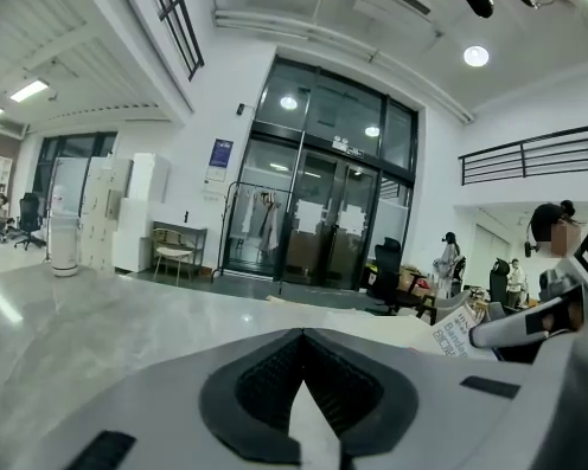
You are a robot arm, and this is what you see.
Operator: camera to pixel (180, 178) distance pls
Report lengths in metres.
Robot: 2.357m
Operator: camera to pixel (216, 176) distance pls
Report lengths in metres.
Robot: 2.451m
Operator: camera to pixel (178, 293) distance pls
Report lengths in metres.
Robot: 0.454m
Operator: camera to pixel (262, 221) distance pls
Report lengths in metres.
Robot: 2.780m
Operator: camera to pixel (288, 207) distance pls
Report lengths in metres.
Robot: 2.919m
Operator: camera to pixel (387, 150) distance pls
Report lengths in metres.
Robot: 3.243m
